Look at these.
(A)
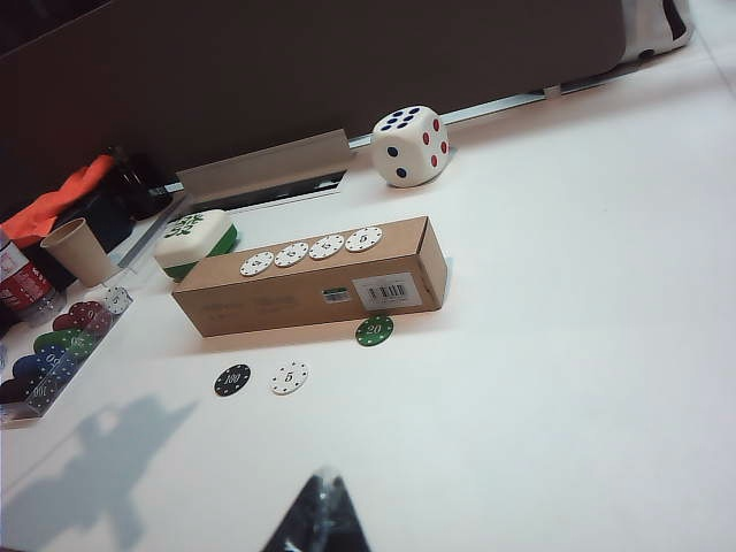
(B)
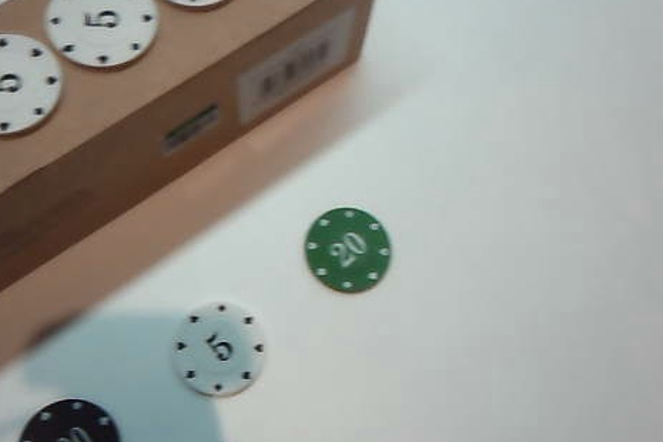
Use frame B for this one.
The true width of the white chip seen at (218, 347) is 4 centimeters.
